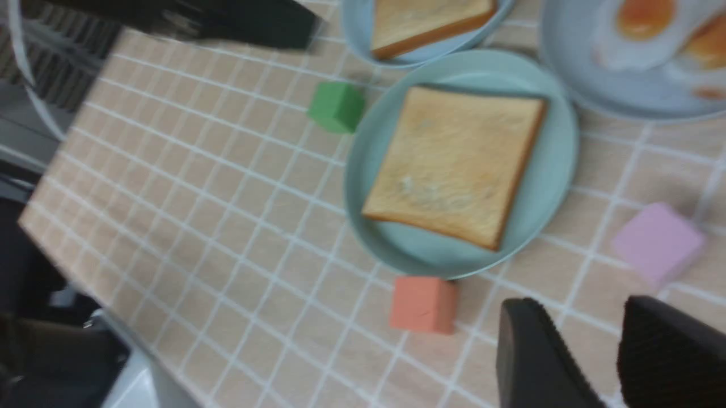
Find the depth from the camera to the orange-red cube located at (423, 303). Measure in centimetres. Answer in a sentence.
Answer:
The camera is separated from the orange-red cube located at (423, 303) by 36.0 cm.
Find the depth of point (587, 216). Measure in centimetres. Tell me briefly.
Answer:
The camera is separated from point (587, 216) by 35.2 cm.
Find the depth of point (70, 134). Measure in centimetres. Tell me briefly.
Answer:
The camera is separated from point (70, 134) by 79.0 cm.
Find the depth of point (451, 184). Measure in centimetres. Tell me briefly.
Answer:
The camera is separated from point (451, 184) by 39.4 cm.
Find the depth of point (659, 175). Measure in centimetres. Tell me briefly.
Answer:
The camera is separated from point (659, 175) by 33.7 cm.
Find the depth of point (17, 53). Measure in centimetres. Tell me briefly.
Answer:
The camera is separated from point (17, 53) by 82.0 cm.
